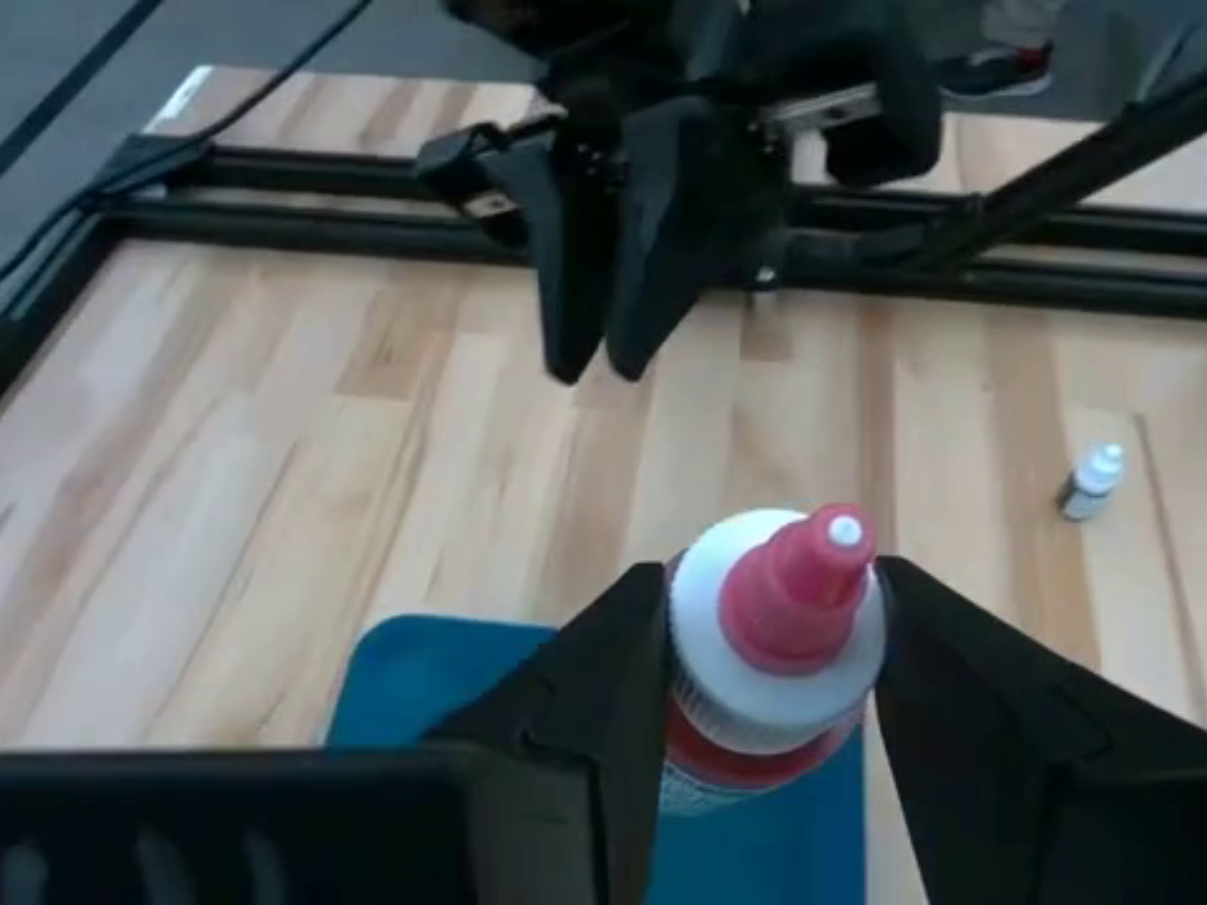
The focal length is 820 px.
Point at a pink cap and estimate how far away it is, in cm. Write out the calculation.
Pixel: (795, 581)
Opposite edges: (768, 540), (843, 645)
Size in the image = sqrt((843 - 768)**2 + (645 - 540)**2) = 129 px
Actual size ~ 1.4 cm
Distance from the camera = focal length * actual size / size in the image = 820 * 1.4 / 129 = 8.9 cm
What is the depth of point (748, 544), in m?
0.098
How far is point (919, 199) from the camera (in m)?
0.505
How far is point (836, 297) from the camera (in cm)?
49.4
